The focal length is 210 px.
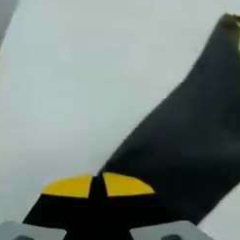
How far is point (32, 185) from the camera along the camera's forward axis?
0.587ft

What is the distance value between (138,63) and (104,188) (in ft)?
0.692

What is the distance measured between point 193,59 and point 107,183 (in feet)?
0.781

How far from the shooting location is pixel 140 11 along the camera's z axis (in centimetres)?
37.3

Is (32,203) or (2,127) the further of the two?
(2,127)

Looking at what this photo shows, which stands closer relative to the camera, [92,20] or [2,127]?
[2,127]

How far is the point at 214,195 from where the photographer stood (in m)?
0.158

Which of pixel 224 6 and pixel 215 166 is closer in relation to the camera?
pixel 215 166

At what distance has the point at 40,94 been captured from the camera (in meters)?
0.247

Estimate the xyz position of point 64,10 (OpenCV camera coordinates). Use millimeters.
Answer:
(-119, -240, 397)

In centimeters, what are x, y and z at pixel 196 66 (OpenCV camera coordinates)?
(10.6, -6.8, 26.2)

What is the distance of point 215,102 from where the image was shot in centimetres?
20.9

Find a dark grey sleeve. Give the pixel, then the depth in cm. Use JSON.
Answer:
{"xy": [206, 142], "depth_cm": 17.8}

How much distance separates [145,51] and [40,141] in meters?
0.193

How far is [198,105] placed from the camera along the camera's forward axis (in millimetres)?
208

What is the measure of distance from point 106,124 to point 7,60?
0.703ft

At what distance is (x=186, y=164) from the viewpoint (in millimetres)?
163

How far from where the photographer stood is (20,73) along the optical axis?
0.901 feet
